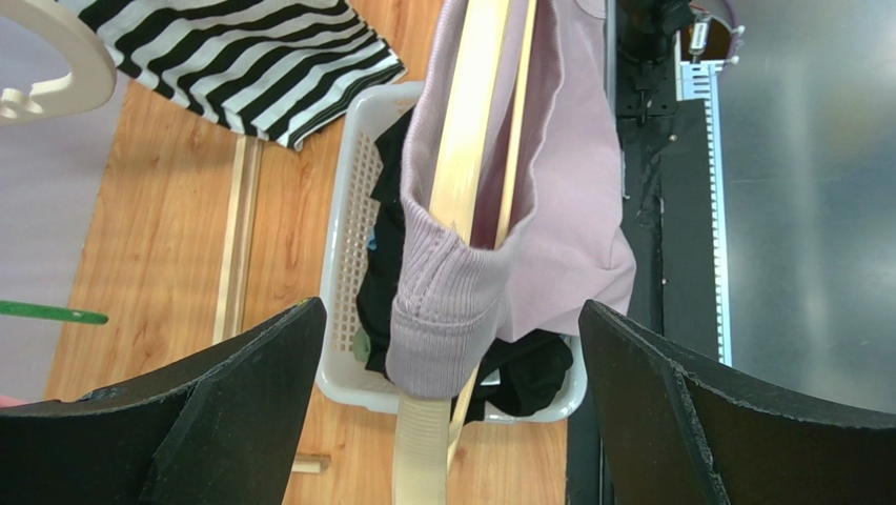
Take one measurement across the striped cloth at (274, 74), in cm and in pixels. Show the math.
Actual size ≈ 32.2 cm
Endpoints: (126, 74), (402, 74)
Size in the image = 402 - 126 = 276 px
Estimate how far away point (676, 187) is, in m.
0.529
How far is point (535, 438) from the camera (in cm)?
49.7
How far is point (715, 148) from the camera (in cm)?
53.2
